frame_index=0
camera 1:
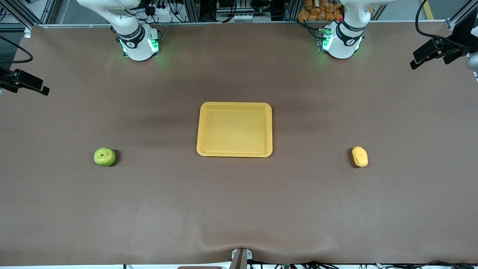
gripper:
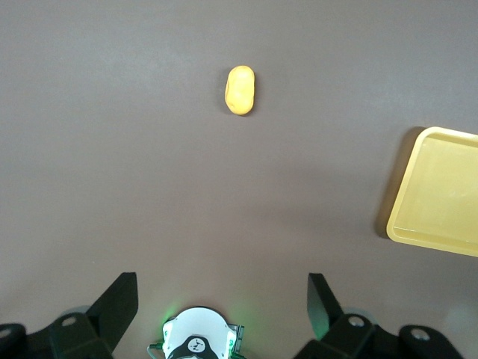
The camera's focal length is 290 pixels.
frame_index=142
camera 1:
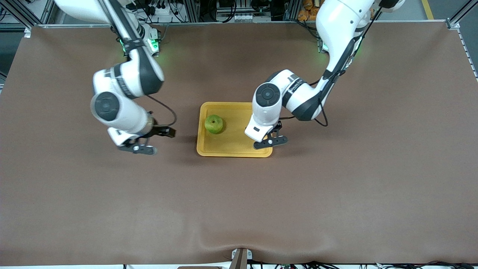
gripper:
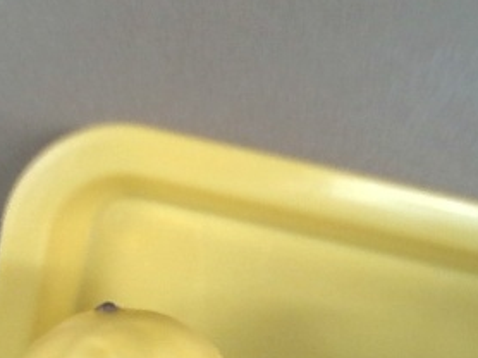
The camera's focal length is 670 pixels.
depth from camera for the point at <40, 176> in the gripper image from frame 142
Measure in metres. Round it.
The depth is 0.20 metres.
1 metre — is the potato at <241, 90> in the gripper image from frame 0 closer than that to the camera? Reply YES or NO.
YES
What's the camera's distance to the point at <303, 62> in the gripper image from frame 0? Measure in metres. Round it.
It's 0.59 metres away.
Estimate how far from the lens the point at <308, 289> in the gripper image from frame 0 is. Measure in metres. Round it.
0.15 metres or so.
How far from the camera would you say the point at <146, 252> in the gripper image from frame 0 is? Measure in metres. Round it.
0.69 metres.
